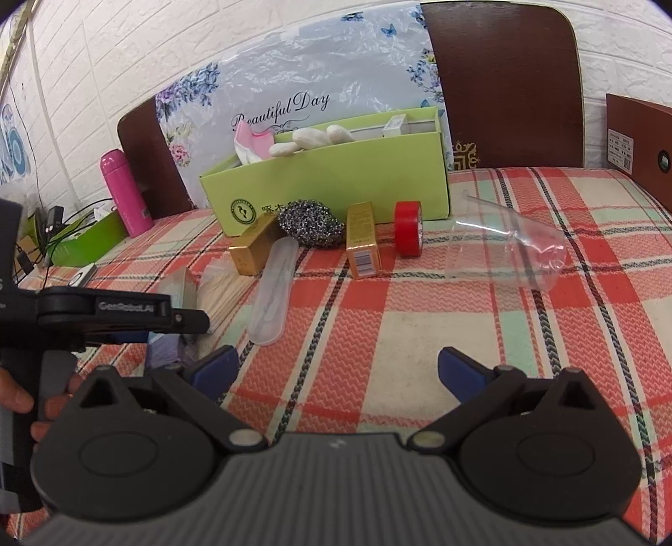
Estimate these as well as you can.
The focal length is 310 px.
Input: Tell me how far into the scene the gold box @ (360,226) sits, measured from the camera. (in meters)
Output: 0.266 meters
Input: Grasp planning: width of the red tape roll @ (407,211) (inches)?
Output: 0.9 inches
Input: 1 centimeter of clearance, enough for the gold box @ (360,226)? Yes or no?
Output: no
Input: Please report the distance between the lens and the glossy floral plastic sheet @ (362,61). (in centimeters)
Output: 35.3 centimeters
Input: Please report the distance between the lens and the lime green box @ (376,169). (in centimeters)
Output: 28.0 centimeters
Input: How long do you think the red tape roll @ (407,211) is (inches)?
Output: 1.8 inches
